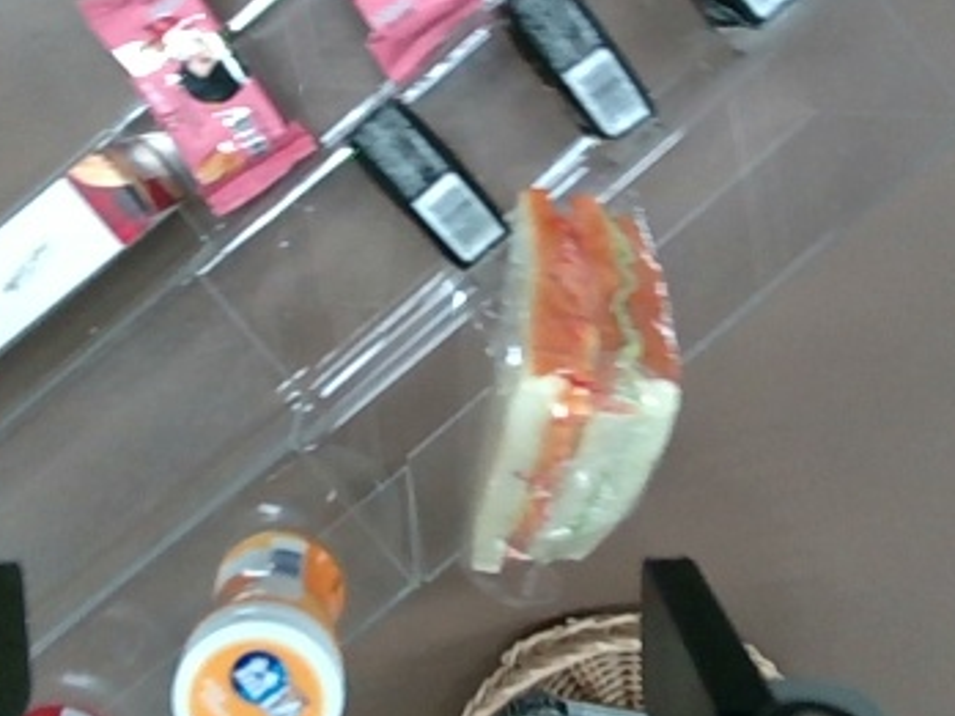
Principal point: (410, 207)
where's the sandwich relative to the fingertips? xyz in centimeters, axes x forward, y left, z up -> (16.4, -6.3, 0.0)
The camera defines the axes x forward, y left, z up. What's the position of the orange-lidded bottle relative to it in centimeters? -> (34.1, 4.8, -15.6)
